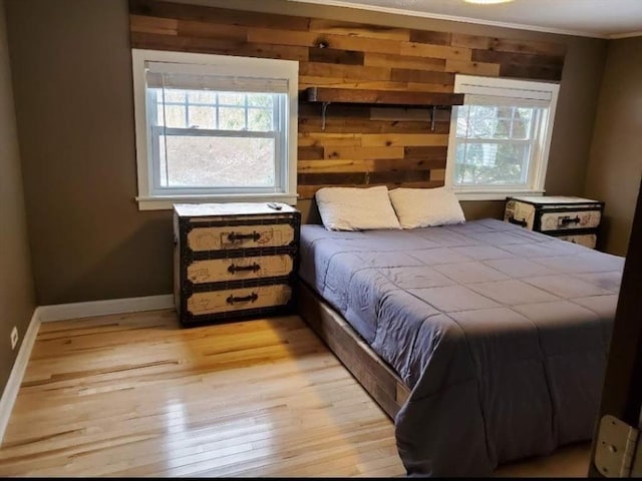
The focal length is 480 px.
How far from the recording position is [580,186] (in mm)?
4832

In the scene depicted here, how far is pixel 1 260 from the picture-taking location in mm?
2424

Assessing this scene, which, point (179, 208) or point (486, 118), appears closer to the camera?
point (179, 208)

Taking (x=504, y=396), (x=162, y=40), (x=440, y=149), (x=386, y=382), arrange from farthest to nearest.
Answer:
(x=440, y=149) > (x=162, y=40) > (x=386, y=382) > (x=504, y=396)

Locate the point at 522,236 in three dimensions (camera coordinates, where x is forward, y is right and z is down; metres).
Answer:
(3.67, 1.53, -0.03)

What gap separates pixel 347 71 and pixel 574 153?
98.6 inches

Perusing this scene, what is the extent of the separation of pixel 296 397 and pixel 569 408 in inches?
49.8

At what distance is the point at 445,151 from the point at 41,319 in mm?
3412

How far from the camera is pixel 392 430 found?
2.25 meters

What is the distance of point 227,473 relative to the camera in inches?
75.6

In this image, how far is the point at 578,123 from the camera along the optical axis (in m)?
4.64

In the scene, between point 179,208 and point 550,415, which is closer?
point 550,415

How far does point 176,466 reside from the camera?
1982 mm

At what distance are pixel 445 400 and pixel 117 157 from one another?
2640 mm

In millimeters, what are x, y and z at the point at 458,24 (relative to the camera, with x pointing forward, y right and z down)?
(3994, 1140, -1786)

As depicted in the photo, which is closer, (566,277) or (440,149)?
(566,277)

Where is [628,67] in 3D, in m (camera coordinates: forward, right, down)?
(4.35, 2.77, -1.56)

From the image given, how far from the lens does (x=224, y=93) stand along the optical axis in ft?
11.7

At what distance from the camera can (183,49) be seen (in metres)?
3.29

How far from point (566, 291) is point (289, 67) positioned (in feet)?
7.93

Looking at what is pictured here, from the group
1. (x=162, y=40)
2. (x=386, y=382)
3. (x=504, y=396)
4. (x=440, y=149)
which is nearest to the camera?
(x=504, y=396)

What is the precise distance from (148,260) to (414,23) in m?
2.77

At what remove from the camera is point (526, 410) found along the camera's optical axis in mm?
1956
